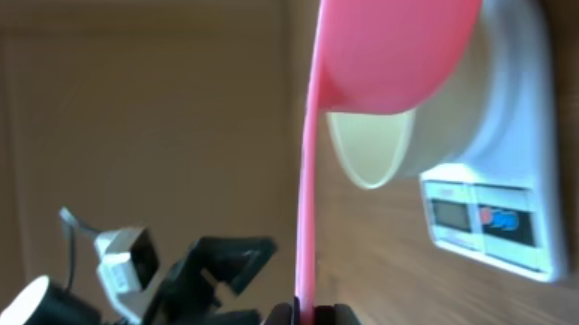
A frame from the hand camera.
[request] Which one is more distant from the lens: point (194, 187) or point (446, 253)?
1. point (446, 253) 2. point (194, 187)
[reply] 2.
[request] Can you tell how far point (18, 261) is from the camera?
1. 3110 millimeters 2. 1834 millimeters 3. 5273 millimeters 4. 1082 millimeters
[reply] 4.
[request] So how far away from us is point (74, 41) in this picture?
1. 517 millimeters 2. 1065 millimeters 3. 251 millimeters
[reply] 2.
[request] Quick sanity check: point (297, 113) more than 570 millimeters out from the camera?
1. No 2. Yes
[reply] 2.
